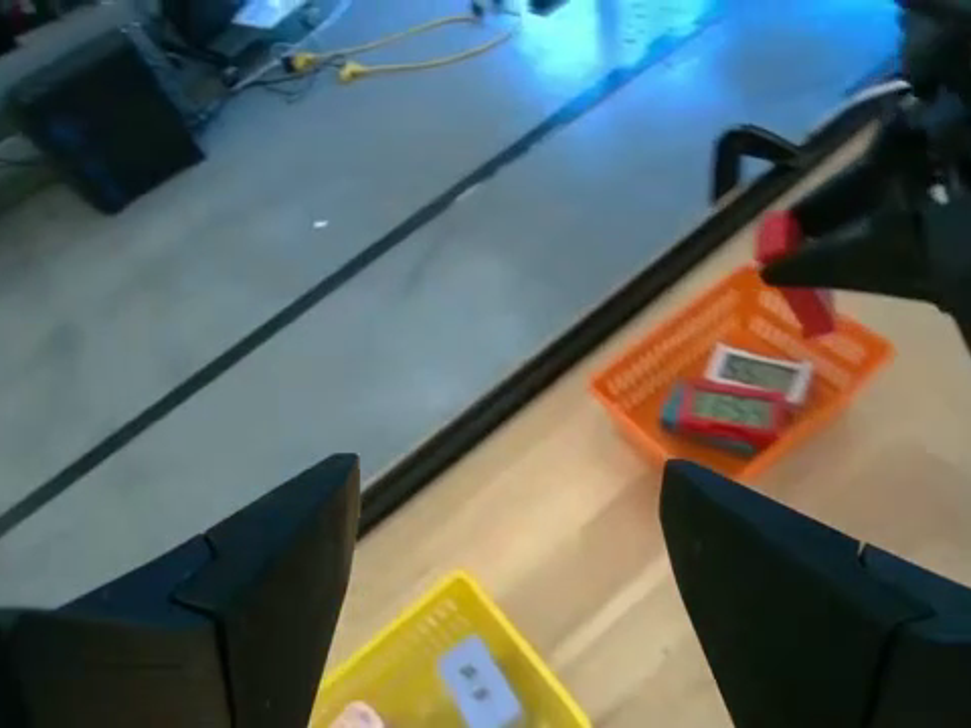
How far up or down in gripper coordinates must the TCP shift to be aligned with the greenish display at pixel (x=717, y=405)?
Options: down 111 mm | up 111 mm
down 111 mm
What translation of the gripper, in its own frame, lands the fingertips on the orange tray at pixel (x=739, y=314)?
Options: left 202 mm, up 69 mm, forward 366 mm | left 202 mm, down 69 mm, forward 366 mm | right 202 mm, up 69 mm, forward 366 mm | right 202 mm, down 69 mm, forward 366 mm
right 202 mm, down 69 mm, forward 366 mm
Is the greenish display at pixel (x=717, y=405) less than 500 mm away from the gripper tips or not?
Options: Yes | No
Yes
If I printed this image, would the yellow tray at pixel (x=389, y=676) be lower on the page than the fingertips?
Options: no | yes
yes
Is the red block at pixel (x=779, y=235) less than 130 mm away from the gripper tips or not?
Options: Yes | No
No
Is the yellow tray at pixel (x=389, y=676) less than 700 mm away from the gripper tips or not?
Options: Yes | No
Yes
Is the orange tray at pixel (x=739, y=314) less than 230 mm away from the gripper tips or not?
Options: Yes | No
No
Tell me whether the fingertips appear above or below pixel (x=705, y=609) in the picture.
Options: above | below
above
